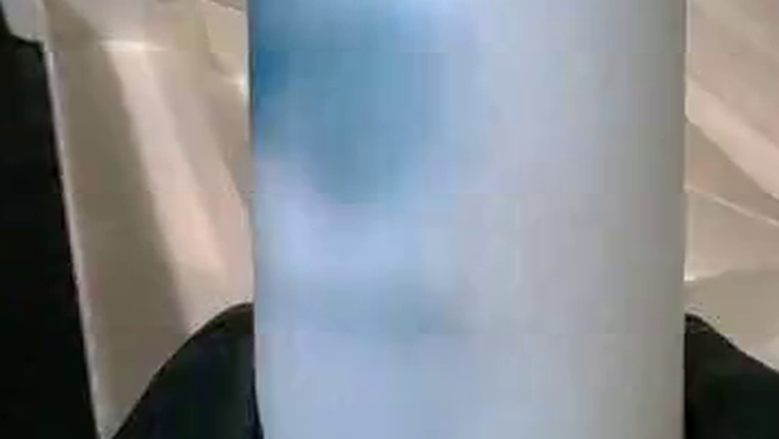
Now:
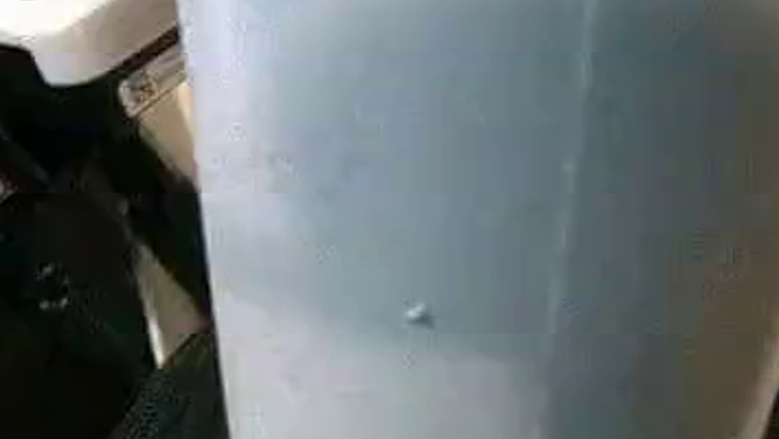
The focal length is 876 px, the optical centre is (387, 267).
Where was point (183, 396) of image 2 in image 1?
on the gripper
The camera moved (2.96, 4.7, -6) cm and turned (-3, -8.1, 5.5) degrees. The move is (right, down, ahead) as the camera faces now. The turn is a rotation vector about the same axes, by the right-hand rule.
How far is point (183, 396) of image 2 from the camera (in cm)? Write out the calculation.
Match in image 1: it moves with the camera, so can't triangulate
Depth ≈ 8.0 cm
